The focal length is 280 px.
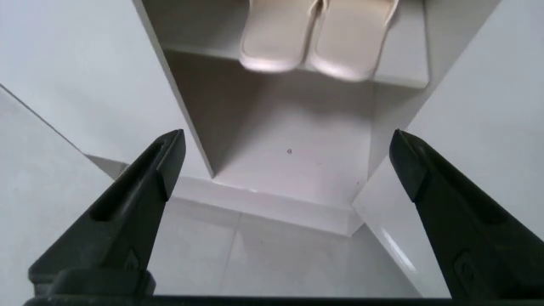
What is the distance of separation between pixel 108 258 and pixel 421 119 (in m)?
0.255

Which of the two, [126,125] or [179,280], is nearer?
[126,125]

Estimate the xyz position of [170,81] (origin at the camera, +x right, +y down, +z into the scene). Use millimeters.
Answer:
(-105, -75, 291)

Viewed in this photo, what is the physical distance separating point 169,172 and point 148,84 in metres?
0.222

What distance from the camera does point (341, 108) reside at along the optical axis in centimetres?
52.6

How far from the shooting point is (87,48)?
0.891ft

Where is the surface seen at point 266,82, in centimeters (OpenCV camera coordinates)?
(-0.7, -14.0, 56.2)

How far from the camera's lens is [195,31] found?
0.335 m

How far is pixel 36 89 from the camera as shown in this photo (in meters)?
0.360

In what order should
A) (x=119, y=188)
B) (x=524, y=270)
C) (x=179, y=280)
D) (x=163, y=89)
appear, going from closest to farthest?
1. (x=524, y=270)
2. (x=119, y=188)
3. (x=163, y=89)
4. (x=179, y=280)

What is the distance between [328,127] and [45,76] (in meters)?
0.420

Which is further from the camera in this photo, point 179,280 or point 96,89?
point 179,280

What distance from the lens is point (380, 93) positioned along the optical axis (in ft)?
1.570

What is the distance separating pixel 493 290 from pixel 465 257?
11 millimetres

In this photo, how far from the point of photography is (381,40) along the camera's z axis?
29.4cm

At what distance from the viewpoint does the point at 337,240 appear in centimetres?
56.3

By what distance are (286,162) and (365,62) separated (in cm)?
24.2

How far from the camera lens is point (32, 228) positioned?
59.3cm

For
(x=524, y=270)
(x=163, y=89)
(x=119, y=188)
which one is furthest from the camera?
(x=163, y=89)

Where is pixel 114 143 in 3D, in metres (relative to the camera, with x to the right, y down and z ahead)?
(-0.252, -0.014, 0.445)

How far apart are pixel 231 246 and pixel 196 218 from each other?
0.099 meters

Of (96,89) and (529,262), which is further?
(96,89)

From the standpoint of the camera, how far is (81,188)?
0.639 m
